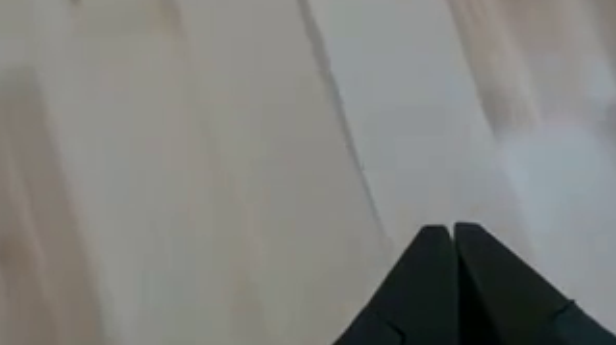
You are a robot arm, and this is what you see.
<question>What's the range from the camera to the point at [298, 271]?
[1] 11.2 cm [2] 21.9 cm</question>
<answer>[2]</answer>
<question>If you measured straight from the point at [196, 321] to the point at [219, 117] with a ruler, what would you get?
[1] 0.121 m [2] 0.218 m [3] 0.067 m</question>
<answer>[3]</answer>
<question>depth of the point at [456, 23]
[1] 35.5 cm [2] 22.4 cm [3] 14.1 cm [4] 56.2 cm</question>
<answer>[2]</answer>
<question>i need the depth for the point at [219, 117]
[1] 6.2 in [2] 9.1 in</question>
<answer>[2]</answer>
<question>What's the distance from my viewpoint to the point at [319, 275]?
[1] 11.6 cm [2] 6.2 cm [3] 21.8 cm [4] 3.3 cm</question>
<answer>[3]</answer>
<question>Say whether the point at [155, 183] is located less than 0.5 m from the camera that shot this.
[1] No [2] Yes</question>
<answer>[2]</answer>
